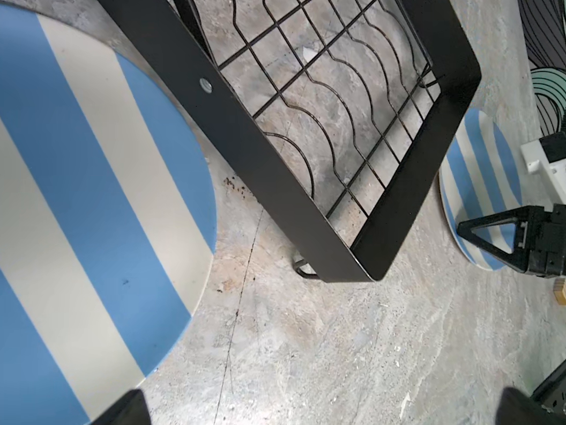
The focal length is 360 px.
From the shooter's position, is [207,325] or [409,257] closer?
[207,325]

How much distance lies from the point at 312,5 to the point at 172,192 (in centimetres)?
19.4

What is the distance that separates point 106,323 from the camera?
21.0 cm

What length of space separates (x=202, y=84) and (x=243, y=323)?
0.149 metres

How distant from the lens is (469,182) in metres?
0.453

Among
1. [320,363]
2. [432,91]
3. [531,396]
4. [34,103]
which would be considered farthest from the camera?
[531,396]

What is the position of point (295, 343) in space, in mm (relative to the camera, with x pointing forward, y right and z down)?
(279, 11, 93)

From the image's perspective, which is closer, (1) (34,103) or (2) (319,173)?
(1) (34,103)

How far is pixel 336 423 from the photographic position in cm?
29.1

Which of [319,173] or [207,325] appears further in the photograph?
[319,173]

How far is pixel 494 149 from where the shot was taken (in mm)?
505

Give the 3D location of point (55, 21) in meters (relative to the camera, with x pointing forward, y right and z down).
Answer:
(0.208, -0.122, -0.097)

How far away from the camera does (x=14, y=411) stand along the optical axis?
0.607ft

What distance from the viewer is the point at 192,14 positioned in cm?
17.8

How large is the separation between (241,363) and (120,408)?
0.173 m

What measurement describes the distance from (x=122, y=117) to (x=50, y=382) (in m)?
0.135

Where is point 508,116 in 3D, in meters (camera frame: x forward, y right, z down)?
(0.548, 0.372, -0.146)

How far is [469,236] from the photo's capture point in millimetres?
396

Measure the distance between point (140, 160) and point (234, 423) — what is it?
0.168 meters

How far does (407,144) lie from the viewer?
0.370 m

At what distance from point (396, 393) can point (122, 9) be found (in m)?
0.346

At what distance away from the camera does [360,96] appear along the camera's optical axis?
0.331 metres

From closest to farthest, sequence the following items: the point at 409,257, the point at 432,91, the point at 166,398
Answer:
the point at 166,398
the point at 409,257
the point at 432,91
